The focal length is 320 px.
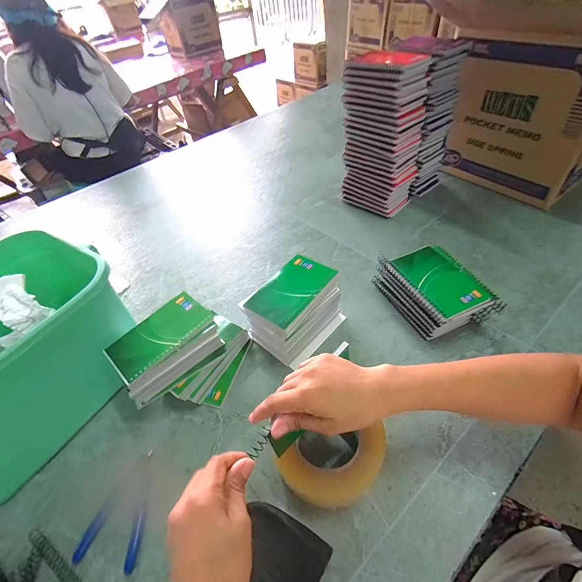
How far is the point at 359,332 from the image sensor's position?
52.8cm

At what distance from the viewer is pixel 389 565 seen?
0.33 meters

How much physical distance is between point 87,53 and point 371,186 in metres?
1.56

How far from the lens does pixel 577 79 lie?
0.54 m

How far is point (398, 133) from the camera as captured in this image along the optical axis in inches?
23.35

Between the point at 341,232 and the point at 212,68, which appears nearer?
the point at 341,232

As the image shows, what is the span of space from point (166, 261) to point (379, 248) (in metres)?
0.46

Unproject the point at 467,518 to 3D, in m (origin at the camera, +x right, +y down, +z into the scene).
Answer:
(0.194, 0.250, 0.350)

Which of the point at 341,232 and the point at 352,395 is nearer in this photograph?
the point at 352,395

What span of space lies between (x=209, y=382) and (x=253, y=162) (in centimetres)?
78.5

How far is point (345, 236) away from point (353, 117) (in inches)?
9.32

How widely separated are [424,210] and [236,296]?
471 millimetres

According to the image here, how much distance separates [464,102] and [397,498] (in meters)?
0.76

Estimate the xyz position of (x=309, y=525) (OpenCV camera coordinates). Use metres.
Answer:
(0.021, 0.265, 0.359)

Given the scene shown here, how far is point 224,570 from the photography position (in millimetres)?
218

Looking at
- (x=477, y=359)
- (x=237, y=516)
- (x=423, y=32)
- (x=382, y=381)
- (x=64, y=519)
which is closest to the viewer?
(x=237, y=516)

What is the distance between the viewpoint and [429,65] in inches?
22.03

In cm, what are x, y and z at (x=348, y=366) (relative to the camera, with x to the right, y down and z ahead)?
(5.7, 7.5, 31.6)

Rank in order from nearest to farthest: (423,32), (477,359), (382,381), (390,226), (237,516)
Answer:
1. (237,516)
2. (382,381)
3. (477,359)
4. (390,226)
5. (423,32)

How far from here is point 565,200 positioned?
760 mm

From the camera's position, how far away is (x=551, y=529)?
451 millimetres

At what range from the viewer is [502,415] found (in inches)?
12.33

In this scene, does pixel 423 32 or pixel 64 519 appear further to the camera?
pixel 423 32
